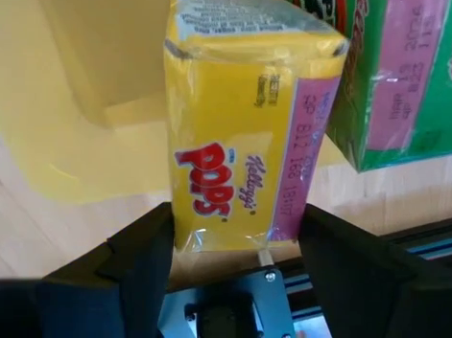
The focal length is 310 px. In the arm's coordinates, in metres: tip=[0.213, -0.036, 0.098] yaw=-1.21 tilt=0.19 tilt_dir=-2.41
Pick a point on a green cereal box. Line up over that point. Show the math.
Green cereal box: pixel (425, 103)
Where the gripper would land: (240, 218)
Gap right in the image ≈ 0.043 m
Gap up in the image ≈ 0.045 m
Image right, in the arm's axes = (cos(yaw), sin(yaw)) = (cos(-1.21), sin(-1.21)) = (0.353, -0.936)
Image up, in the arm's axes = (-sin(yaw), cos(yaw)) = (0.936, 0.353)
Move = gap right · image right + gap up · image up = 0.043 · (0.353, -0.936) + 0.045 · (0.936, 0.353) = (0.057, -0.024) m
Target = tip + move = (0.213, -0.036) + (0.057, -0.024) = (0.270, -0.060) m
Distance to move = √(0.057² + (-0.024)²) = 0.062 m
Lined up to begin with (within 0.02 m)? 0.062 ≥ 0.02, so no
